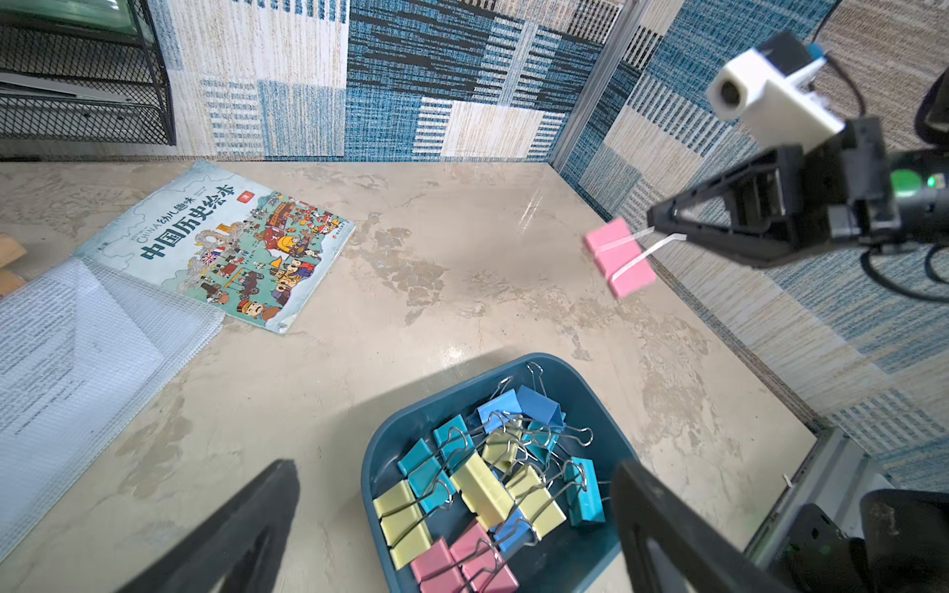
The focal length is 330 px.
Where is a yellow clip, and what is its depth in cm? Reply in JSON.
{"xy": [486, 497], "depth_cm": 27.6}
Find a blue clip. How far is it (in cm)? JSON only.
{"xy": [584, 503], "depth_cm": 31.6}
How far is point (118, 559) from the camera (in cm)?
22.2
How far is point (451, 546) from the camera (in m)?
0.27
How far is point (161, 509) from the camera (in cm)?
24.4
